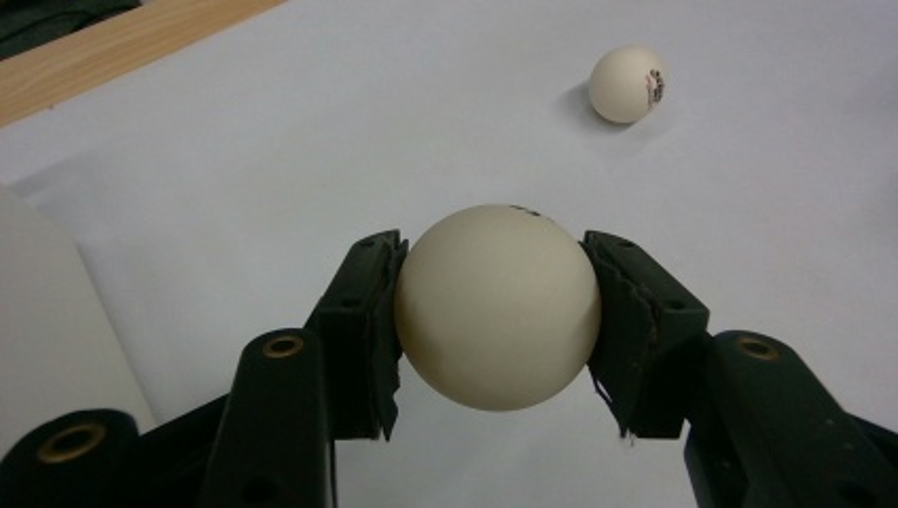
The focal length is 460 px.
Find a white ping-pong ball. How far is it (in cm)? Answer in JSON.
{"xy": [627, 79], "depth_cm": 23.6}
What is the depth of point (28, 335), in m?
0.14
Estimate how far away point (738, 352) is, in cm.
6.7
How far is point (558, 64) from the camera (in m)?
0.29
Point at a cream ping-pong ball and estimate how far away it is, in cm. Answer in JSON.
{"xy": [496, 303], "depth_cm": 7.6}
